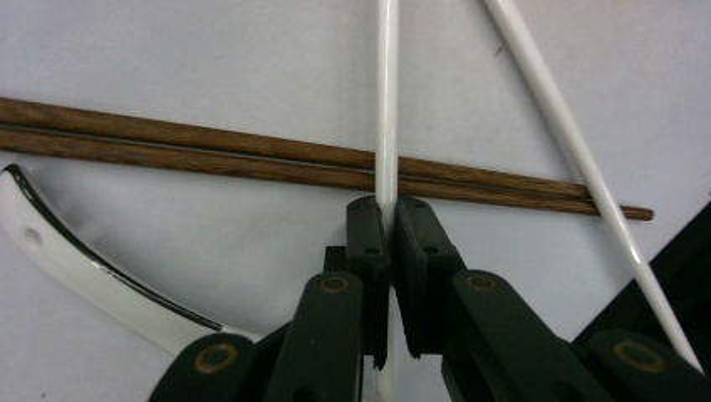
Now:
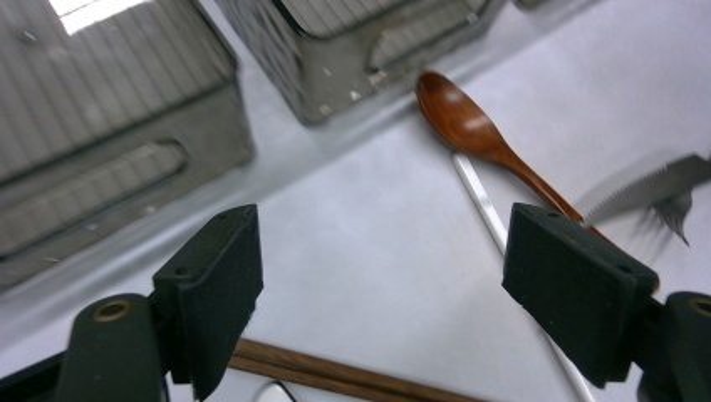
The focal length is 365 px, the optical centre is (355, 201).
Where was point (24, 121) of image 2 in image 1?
out of view
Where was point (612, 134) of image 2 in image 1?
out of view
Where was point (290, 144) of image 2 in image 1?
out of view
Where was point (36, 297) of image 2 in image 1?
out of view
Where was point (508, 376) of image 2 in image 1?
[448, 118]
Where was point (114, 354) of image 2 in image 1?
on the gripper
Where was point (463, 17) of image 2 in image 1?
out of view
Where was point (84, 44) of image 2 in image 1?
out of view
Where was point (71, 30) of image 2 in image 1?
out of view
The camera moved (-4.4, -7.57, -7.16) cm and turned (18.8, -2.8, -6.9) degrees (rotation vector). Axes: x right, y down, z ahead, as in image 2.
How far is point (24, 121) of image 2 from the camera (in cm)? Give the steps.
Match in image 1: out of view, so can't triangulate
Depth by eye ≈ 19.2 cm
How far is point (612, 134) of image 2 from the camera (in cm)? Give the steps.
Match in image 1: out of view, so can't triangulate
Depth by eye ≈ 24.2 cm
